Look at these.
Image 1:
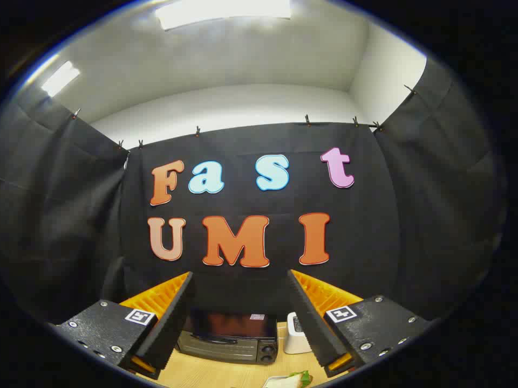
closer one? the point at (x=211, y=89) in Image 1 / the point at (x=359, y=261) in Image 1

The point at (x=359, y=261) in Image 1

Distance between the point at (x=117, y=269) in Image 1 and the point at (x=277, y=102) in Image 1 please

2.370 m

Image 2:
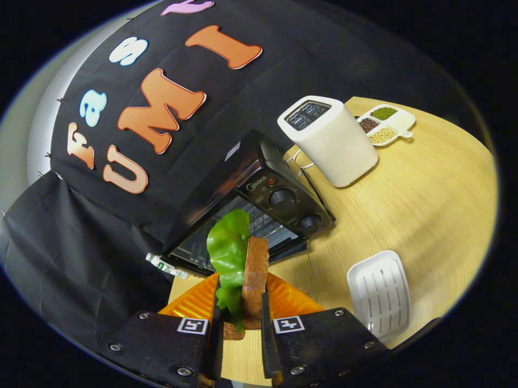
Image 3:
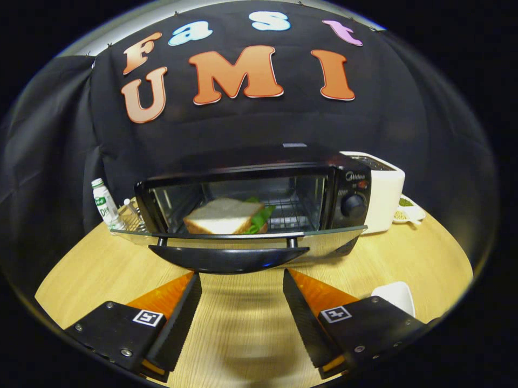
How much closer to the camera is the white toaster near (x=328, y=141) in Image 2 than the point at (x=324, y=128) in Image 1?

0.806 m

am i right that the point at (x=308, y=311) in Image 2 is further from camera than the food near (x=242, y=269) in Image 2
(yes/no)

No

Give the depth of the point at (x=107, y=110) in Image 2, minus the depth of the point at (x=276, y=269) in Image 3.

0.204 m

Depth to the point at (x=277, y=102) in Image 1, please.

1.817 m

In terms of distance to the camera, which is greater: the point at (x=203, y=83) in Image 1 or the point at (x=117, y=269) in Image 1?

The point at (x=203, y=83) in Image 1

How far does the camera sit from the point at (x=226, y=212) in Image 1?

0.875 m

